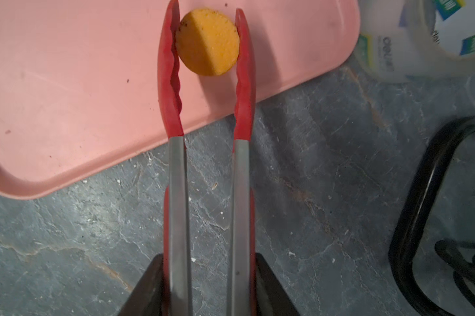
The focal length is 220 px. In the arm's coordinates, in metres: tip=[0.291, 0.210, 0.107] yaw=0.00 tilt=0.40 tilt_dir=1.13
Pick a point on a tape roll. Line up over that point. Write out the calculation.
Tape roll: at (445, 17)
Spot straight below the gripper: (211, 272)
Gap right in the image ~ 0.226 m
Gap up in the image ~ 0.148 m
Image right, in the arm's axes = (cos(yaw), sin(yaw)) = (cos(0.00), sin(0.00)) = (1.000, 0.000)
Image up, in the arm's axes = (-sin(yaw), cos(yaw)) = (0.000, 1.000)
Move = gap right * image right + gap up * image up = 0.226 * (1.000, 0.000) + 0.148 * (0.000, 1.000) = (0.226, 0.148) m
Target = tip + move = (0.291, 0.210) + (0.226, 0.148) = (0.517, 0.358) m
Length of the move = sqrt(0.226**2 + 0.148**2) = 0.270 m
Lined up before moving (within 0.02 m)? 0.270 >= 0.02, so no
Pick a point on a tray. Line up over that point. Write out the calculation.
Tray: at (36, 59)
Spot straight below the gripper: (211, 272)
Gap right in the image ~ -0.109 m
Gap up in the image ~ 0.102 m
Image right, in the arm's axes = (cos(yaw), sin(yaw)) = (cos(0.00), sin(0.00)) = (1.000, 0.000)
Image up, in the arm's axes = (-sin(yaw), cos(yaw)) = (0.000, 1.000)
Move = gap right * image right + gap up * image up = -0.109 * (1.000, 0.000) + 0.102 * (0.000, 1.000) = (-0.109, 0.102) m
Target = tip + move = (0.291, 0.210) + (-0.109, 0.102) = (0.182, 0.312) m
Length of the move = sqrt((-0.109)**2 + 0.102**2) = 0.149 m
Lined up before moving (within 0.02 m)? 0.149 >= 0.02, so no
